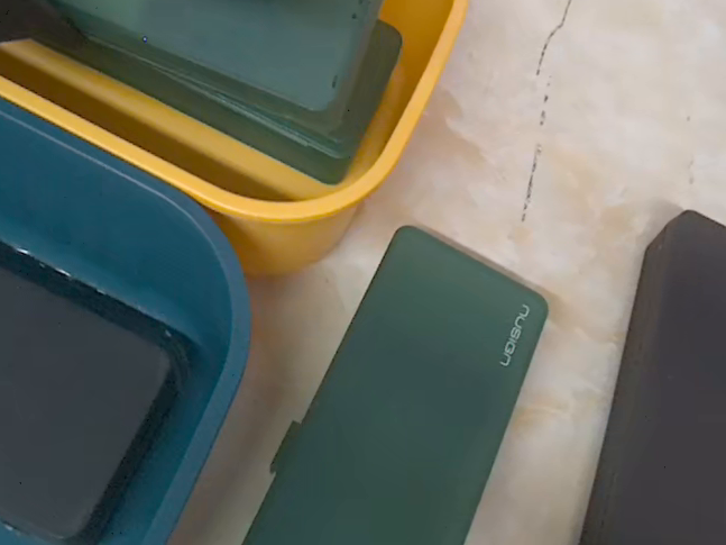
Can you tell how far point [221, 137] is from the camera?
320 mm

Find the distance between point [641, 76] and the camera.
415 mm

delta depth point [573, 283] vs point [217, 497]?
80 mm

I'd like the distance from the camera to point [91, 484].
230 mm

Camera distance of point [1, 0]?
221 mm

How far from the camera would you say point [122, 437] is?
239 mm

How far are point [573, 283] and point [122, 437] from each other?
208 mm

